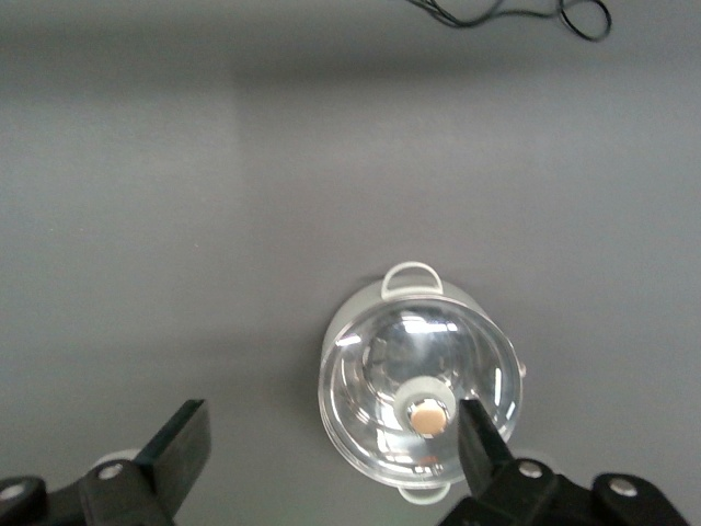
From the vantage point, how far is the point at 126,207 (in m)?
0.593

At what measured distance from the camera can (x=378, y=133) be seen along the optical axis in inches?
22.96

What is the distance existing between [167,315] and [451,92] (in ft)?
1.679

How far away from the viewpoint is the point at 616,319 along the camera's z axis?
0.626 m

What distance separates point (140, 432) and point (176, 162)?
0.409 m

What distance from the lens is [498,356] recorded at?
0.518 metres

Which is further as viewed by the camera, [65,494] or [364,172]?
[364,172]

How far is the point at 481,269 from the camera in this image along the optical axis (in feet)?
2.009

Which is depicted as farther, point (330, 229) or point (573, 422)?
point (573, 422)

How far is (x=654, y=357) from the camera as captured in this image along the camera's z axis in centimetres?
63.5

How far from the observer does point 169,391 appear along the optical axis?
0.633m

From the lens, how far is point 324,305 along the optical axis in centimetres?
61.7

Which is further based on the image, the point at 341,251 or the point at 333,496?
the point at 333,496

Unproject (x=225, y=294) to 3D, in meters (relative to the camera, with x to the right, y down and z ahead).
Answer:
(-0.186, 0.043, 0.613)

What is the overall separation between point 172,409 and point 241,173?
36.8 cm

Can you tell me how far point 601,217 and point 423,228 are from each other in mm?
258

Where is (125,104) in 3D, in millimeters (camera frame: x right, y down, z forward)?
(-311, -218, 574)

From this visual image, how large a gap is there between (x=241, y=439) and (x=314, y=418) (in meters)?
0.119

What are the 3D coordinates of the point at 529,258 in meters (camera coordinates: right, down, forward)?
(0.254, -0.010, 0.611)

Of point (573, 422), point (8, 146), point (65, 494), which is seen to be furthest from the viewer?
point (573, 422)

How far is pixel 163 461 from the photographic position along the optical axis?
11.7 centimetres

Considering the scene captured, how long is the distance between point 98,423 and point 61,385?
0.079m

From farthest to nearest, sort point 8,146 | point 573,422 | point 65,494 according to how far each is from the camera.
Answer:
point 573,422, point 8,146, point 65,494
